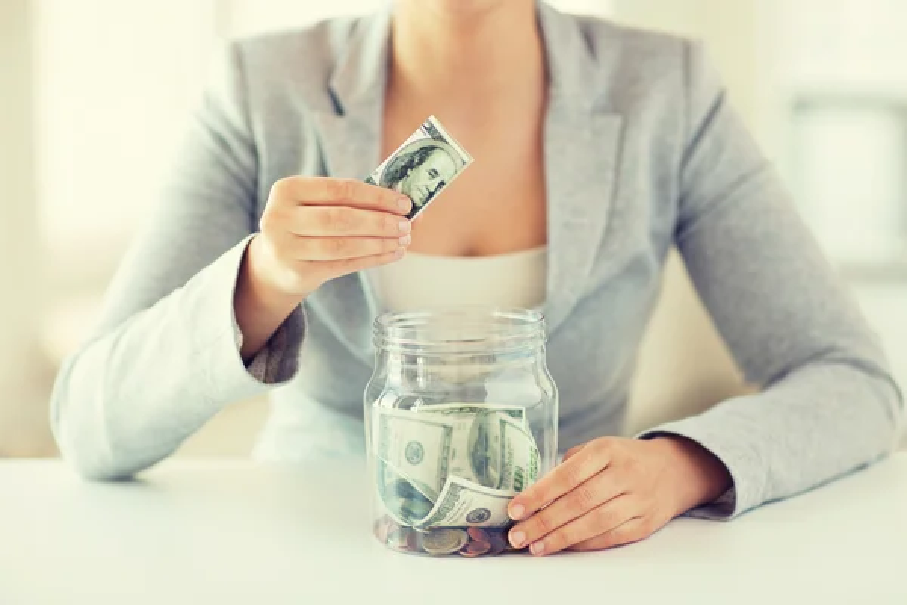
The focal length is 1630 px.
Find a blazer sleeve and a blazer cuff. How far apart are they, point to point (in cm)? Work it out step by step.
Blazer sleeve: pixel (773, 319), depth: about 140.9 cm
Blazer cuff: pixel (232, 338), depth: about 118.0 cm
Gap across the image: about 43.7 cm
Depth gap = 140.9 - 118.0 = 22.9 cm
Distance = sqrt(gap across the image^2 + depth gap^2) = sqrt(43.7^2 + 22.9^2) = 49.3 cm
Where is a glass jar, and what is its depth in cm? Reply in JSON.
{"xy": [455, 425], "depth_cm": 106.6}
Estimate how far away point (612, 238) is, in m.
1.388
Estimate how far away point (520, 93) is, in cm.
144.0
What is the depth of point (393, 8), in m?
1.454
